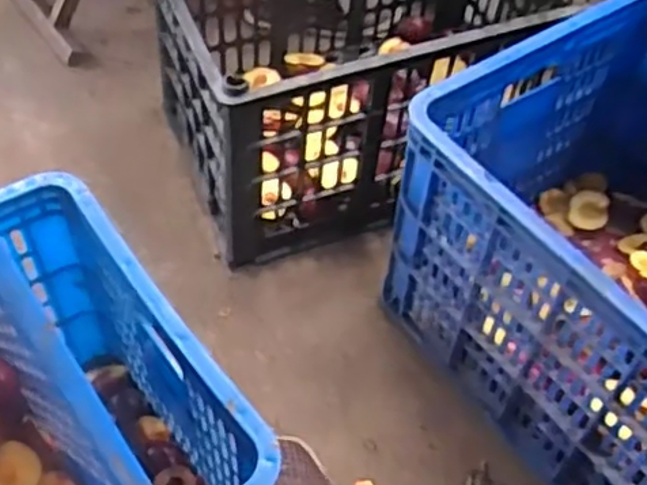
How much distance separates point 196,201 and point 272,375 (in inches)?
10.73

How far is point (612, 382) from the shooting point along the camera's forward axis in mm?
750

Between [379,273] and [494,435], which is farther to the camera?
[379,273]

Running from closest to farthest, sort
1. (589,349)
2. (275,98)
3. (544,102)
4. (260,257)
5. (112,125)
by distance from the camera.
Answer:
1. (589,349)
2. (275,98)
3. (544,102)
4. (260,257)
5. (112,125)

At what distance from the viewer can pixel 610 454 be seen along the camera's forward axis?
2.622 ft

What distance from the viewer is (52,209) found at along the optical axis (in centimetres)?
75.5

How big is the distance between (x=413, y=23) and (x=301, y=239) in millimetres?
425

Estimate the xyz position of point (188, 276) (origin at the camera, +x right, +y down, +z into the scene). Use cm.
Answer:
(-18.3, 4.6, 108.8)

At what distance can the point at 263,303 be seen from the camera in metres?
1.08

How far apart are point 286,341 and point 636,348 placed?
1.534 ft

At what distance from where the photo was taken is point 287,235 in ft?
3.52

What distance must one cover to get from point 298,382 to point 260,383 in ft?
0.16

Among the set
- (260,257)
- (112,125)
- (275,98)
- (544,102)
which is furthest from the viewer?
(112,125)

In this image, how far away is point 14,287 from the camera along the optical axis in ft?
1.42

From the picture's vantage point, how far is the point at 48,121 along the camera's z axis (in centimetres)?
120.2

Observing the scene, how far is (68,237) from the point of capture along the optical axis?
2.576ft

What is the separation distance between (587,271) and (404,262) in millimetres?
286

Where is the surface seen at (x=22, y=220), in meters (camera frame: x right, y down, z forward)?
(-0.282, -0.021, 0.743)

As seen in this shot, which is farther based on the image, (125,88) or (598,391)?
(125,88)

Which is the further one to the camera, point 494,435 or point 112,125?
point 112,125

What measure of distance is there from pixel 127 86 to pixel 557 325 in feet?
2.50

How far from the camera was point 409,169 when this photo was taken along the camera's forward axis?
2.845 ft

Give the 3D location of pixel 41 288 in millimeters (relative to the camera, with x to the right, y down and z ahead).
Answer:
(-294, 48, 824)
